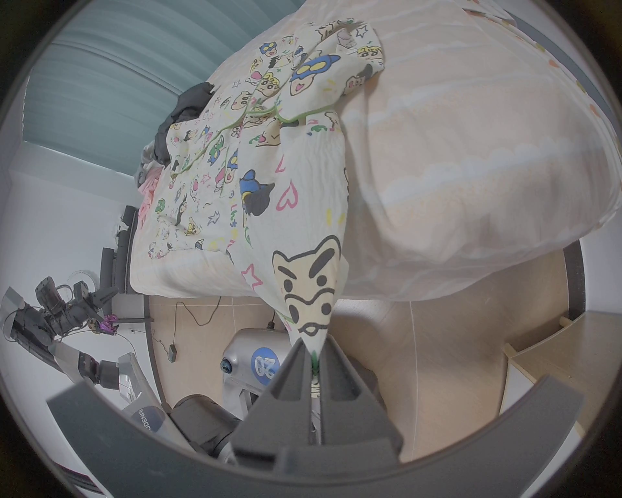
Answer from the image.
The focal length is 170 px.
The depth of the spot at pixel column 416, row 260 is 11.5 centimeters.
Between the spot at pixel column 454, row 321 and the spot at pixel column 291, row 165, the one that comes first in depth is the spot at pixel column 291, row 165.
The distance between the camera and the spot at pixel column 225, row 184 comes out to 18.8 centimeters.
Looking through the camera, the spot at pixel column 393, row 117 is about 10.6 centimeters away.
From where the picture was taken, the spot at pixel column 396, row 152 is about 10.3 centimeters away.
A straight line from the spot at pixel column 396, row 152 to the spot at pixel column 454, row 321 would be 51.2 centimeters long.
